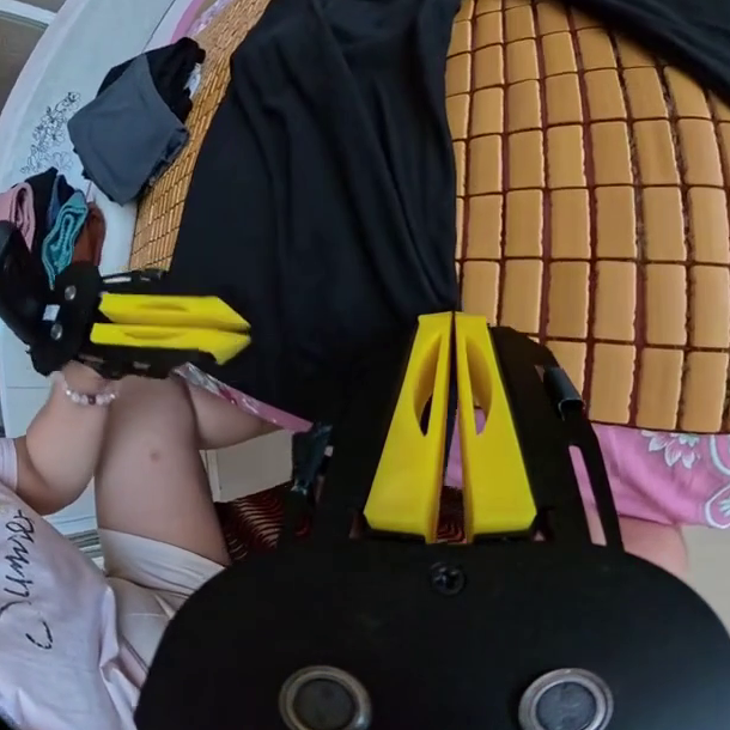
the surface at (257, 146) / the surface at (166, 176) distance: 0.323 m
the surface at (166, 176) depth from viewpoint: 0.460 m
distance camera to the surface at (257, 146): 0.264 m
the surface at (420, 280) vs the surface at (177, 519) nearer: The surface at (420, 280)
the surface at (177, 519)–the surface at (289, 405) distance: 0.271 m
